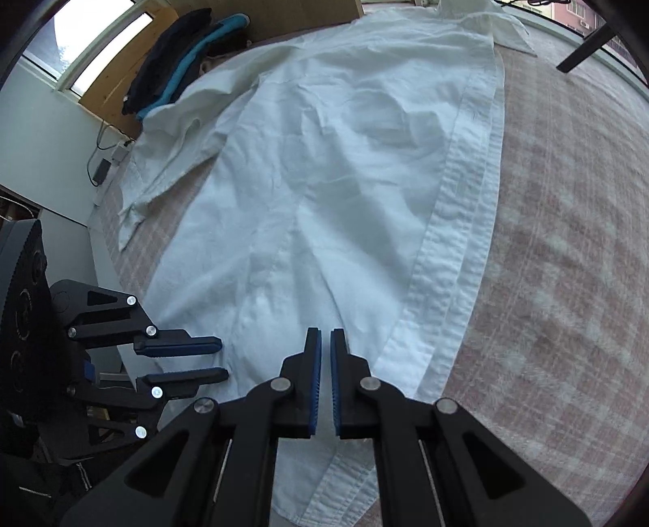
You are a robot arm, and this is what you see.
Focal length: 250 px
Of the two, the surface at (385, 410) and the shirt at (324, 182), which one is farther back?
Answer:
shirt at (324, 182)
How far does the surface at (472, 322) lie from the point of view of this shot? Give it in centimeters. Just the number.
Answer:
12.1
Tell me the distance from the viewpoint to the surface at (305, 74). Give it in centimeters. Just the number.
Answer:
19.4
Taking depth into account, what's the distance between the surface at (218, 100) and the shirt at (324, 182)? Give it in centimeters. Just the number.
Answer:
25.3
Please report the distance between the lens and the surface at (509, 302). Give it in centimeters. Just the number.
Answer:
11.3
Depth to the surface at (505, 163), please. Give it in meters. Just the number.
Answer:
0.130
